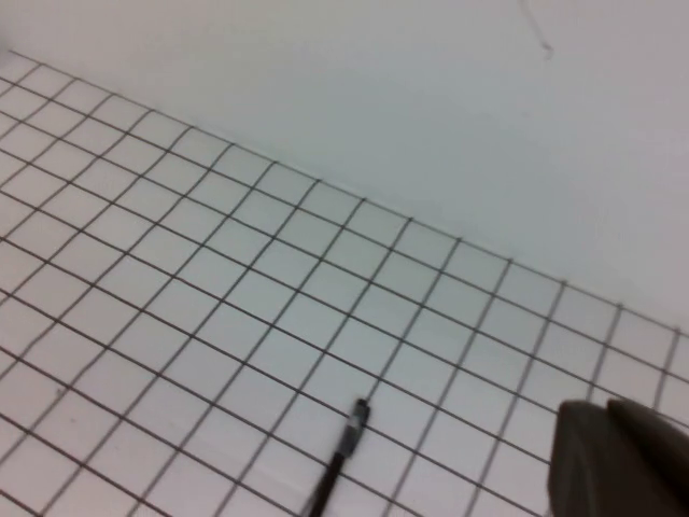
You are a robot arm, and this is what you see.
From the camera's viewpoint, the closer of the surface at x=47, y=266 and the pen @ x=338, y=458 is the pen @ x=338, y=458.
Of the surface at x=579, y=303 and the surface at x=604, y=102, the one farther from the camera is the surface at x=579, y=303.
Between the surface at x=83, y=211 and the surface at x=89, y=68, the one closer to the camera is the surface at x=83, y=211.
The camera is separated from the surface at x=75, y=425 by 48.9 cm.
